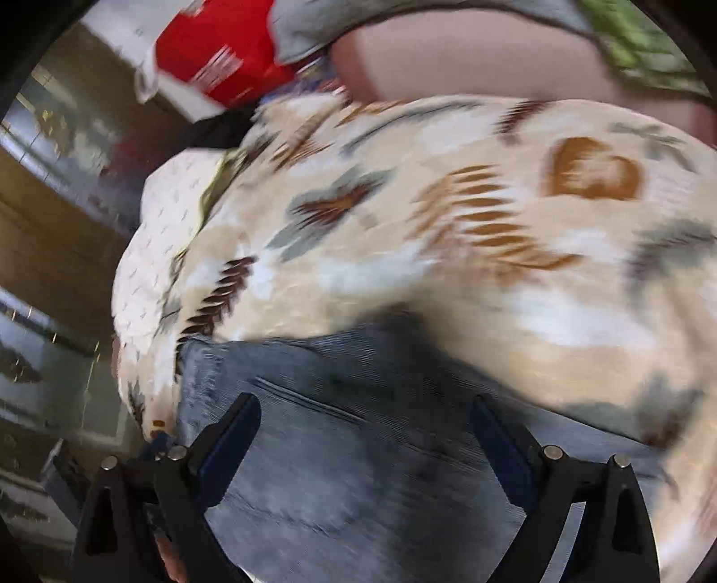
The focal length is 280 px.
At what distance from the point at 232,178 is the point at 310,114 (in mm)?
203

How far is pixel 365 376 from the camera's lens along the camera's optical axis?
200 millimetres

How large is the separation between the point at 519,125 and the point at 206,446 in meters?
0.419

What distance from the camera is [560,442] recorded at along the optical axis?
131 mm

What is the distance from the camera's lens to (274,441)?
0.198m

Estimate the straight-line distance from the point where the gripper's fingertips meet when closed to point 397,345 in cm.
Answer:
7.5

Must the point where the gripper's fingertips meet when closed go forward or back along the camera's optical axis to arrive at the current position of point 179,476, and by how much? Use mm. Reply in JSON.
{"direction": "back", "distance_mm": 75}

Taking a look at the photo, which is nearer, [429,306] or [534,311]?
[534,311]

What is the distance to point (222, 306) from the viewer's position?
0.320 meters

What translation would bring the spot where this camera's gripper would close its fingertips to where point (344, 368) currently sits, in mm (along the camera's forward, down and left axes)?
(78, 4, 15)

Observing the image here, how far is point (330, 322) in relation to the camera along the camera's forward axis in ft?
0.805

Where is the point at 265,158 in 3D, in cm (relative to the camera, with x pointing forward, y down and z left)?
(45.6, -30.9, 19.1)

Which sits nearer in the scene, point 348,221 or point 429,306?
point 429,306

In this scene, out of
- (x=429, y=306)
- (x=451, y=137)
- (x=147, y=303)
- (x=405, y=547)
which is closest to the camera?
(x=405, y=547)

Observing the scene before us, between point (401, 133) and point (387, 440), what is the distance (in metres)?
0.373

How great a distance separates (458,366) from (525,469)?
0.117 metres

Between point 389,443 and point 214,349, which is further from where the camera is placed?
point 214,349

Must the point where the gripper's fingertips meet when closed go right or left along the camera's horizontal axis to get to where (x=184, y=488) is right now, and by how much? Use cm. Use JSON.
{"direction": "left", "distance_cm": 4.8}

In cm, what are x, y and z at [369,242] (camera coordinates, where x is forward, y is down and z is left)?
(26.3, -7.1, -0.6)

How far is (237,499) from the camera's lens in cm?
18.7

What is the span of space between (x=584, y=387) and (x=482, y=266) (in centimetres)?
12.5

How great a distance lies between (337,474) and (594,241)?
283 millimetres

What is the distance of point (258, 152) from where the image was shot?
0.480 m

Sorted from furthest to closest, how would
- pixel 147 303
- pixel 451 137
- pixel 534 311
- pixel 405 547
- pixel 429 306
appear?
pixel 147 303
pixel 451 137
pixel 429 306
pixel 534 311
pixel 405 547

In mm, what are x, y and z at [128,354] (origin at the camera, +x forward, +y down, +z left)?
(425, 83, 500)

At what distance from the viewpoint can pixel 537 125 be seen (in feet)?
0.778

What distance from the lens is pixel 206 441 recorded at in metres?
0.073
